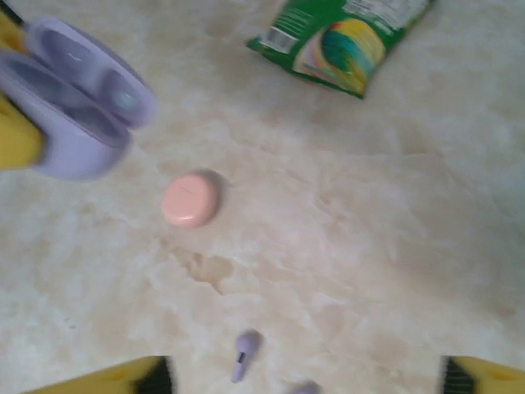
**Question:** With the camera held level facing north, which way from centre lies the lid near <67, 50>, west or east?
(A) west (B) east
**Answer:** A

**Question:** If the camera focused exactly on the lid, would the green snack packet near <332, 43> be blurred because it lies behind the focus or in front of the focus?
(A) in front of the focus (B) behind the focus
**Answer:** B

**Question:** Which side of the lid is the inner side, facing the green snack packet near <332, 43>, in the image, left or right?
(A) right (B) left
**Answer:** A

**Question:** Should someone behind the camera, looking the same way, grab the lilac charging case near <75, 88> with their right or left hand to avoid reaching across their body?
(A) right (B) left
**Answer:** B

**Question:** To bring the camera into contact with one of the green snack packet near <332, 43> or the lid, which needs more travel?
(A) the lid (B) the green snack packet
**Answer:** B

**Question:** One statement says the lilac charging case near <75, 88> is right of the image centre; another says it is left. Which should be accepted, the second or the first?
(A) the first (B) the second
**Answer:** B

